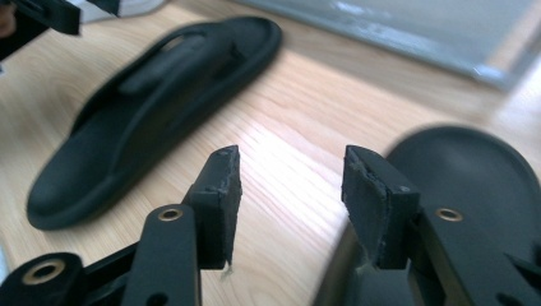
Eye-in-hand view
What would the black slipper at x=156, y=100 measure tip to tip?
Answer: ~280 millimetres
